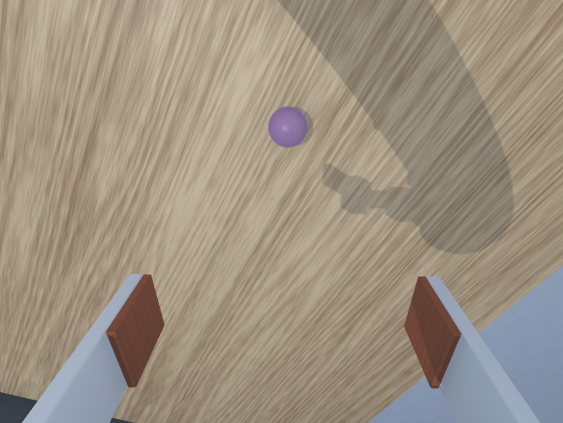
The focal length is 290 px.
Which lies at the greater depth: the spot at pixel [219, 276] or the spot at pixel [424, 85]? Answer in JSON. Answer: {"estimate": "spot at pixel [219, 276]"}
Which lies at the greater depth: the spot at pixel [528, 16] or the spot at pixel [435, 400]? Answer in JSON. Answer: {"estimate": "spot at pixel [435, 400]"}
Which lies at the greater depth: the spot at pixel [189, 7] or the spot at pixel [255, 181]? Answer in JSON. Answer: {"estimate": "spot at pixel [255, 181]"}
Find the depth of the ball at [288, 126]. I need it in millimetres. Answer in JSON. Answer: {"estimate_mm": 282}
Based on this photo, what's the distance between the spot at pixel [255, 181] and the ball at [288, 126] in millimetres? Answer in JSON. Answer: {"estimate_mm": 90}
